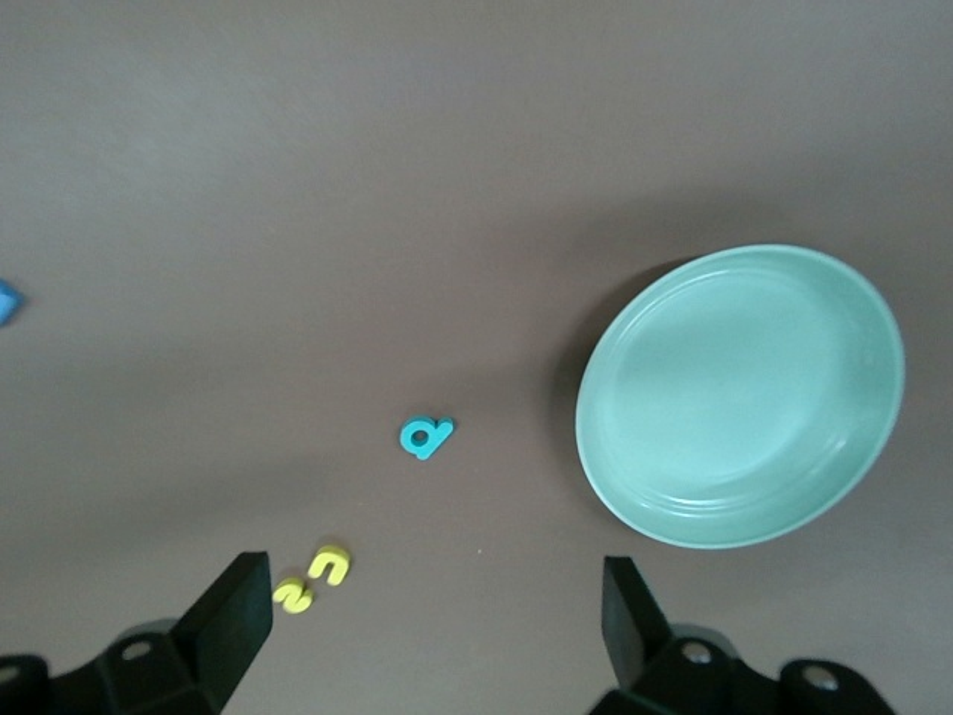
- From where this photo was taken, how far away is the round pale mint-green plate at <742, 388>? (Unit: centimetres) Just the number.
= 36.4
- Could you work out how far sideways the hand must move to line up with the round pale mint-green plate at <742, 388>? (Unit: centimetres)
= right: 17.9
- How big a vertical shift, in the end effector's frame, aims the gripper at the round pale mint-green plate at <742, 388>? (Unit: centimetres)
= up: 1.8
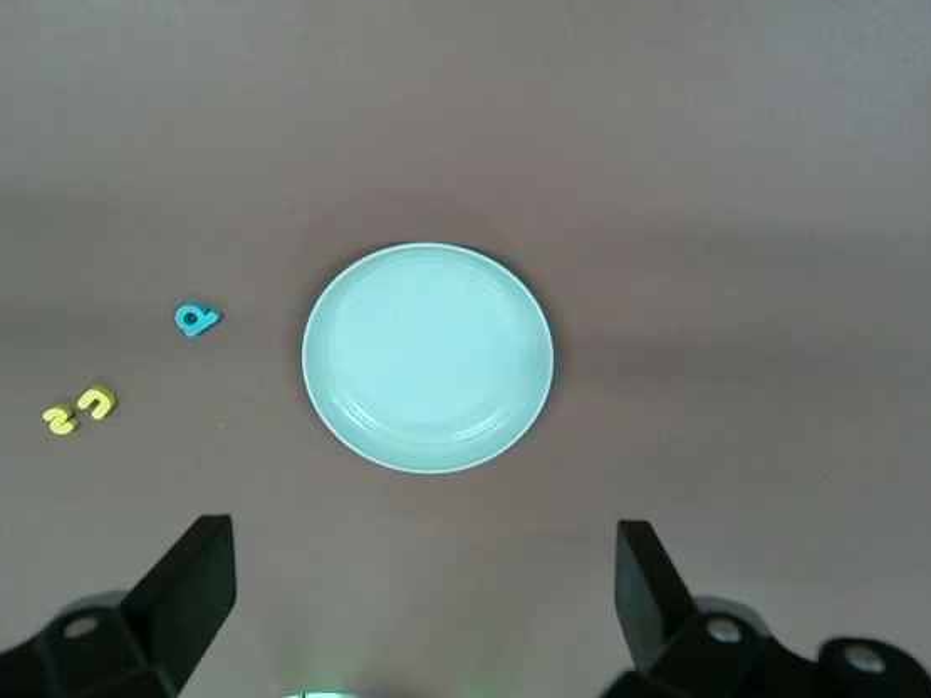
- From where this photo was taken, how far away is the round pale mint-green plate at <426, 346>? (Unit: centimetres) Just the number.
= 53.2
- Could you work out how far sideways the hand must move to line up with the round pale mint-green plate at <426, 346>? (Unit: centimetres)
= left: 2.4
